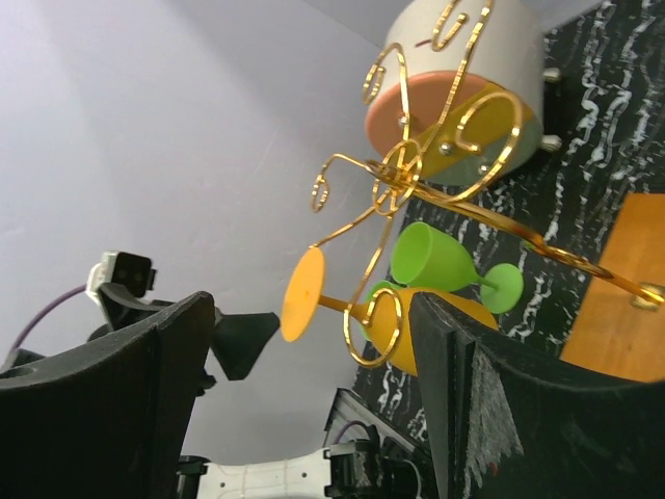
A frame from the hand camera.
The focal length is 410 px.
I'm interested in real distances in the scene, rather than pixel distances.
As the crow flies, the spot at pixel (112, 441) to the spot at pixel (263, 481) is 552 mm.
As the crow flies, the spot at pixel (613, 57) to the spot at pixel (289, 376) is 762 mm.
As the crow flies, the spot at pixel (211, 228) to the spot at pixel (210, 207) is 39 mm.
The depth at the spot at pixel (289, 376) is 848 mm.
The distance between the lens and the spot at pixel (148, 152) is 727 mm.
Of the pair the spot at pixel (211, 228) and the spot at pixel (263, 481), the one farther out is the spot at pixel (211, 228).
